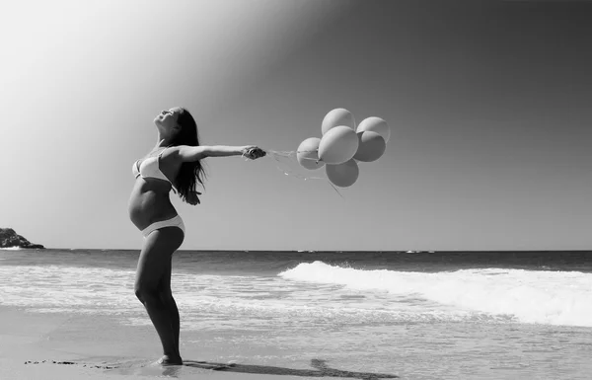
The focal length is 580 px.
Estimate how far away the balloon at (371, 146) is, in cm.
532.4
